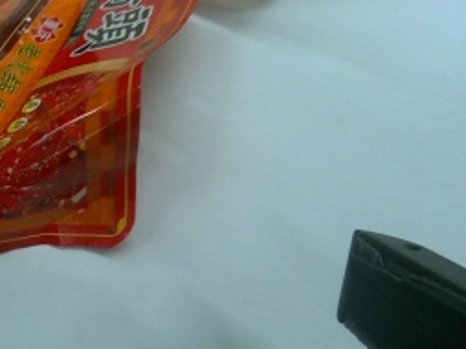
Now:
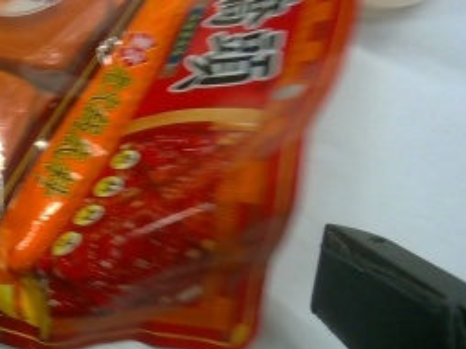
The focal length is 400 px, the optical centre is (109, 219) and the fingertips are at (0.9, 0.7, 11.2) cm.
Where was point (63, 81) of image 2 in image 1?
out of view
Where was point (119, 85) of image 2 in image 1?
[31, 56]
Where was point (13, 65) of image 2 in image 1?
out of view
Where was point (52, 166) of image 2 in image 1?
out of view
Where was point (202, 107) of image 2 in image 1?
[91, 62]
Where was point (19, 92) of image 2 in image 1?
out of view
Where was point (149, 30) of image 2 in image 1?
[58, 15]
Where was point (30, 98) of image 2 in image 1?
out of view
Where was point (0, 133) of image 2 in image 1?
out of view
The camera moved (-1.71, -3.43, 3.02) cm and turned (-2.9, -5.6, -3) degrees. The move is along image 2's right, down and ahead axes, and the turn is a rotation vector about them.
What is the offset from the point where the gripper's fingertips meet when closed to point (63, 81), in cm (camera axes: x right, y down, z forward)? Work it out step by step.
Same point in image 1: out of view, so can't triangulate
Depth by eye ≈ 14.2 cm
Right of the camera = (x - centre x) * depth / focal length = (63 - 109) * 14.2 / 400 = -1.6 cm
Down from the camera = (y - centre y) * depth / focal length = (81 - 219) * 14.2 / 400 = -4.9 cm
From the fingertips = (right, down, depth) - fingertips = (-1.6, -4.9, 14.2) - (0.9, 0.7, 11.2) = (-2.5, -5.6, 3.0) cm
Between the fingers? no
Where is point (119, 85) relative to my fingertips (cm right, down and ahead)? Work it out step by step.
Same point in image 1: (31, 56)
Lens distortion: small
Corrected for the turn = (31, 56) rotated by (2.9, 5.6, 3) degrees = (79, 31)
Shift in y = 31 - 85 = -54 px
Pixels from centre = 31 - 219 = -188 px
Depth = (focal length * move down - pixels from centre * move ahead) / shift = (400 * (-3.43) - (-188) * 3.02) / (-54) = (-1372 - (-567.76)) / (-54) = -804.24 / (-54) = 14.9 cm
Right of the camera = (x - centre x) * depth / focal length = (119 - 109) * 14.9 / 400 = 0.4 cm
Down from the camera = (y - centre y) * depth / focal length = (85 - 219) * 14.9 / 400 = -5.0 cm
From the fingertips = (right, down, depth) - fingertips = (0.4, -5.0, 14.9) - (0.9, 0.7, 11.2) = (-0.5, -5.7, 3.7) cm
Between the fingers? no
